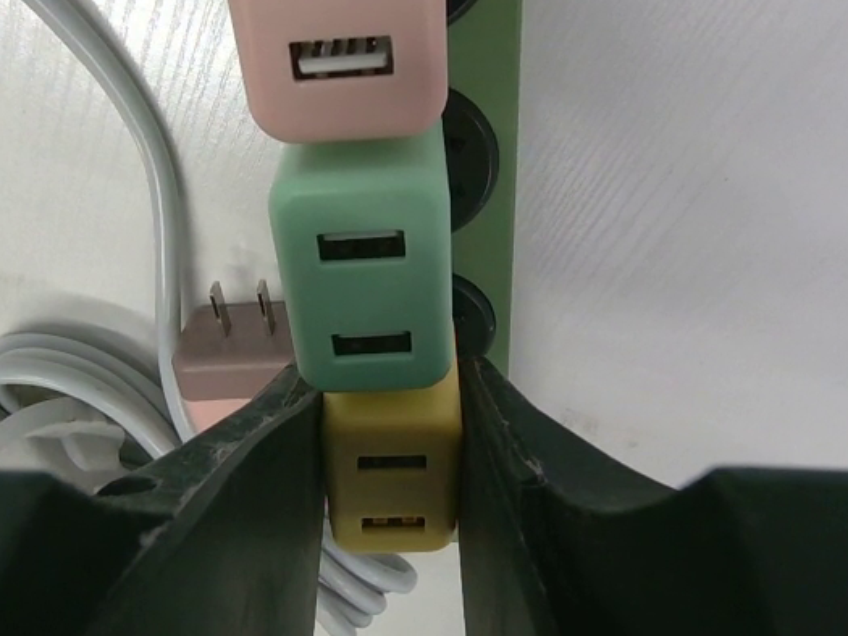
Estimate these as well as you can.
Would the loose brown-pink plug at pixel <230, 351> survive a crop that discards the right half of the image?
Yes.

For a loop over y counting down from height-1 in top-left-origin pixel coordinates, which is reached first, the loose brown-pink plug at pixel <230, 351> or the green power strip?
The loose brown-pink plug.

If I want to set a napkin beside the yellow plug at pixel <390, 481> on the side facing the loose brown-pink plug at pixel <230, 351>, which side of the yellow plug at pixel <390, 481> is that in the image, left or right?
Left.

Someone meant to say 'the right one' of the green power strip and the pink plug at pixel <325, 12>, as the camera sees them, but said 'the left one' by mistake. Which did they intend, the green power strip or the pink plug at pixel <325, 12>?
The green power strip.

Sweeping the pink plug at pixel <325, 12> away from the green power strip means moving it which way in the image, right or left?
Left.

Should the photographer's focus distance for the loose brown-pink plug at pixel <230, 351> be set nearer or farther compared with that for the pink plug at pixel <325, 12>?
Farther.

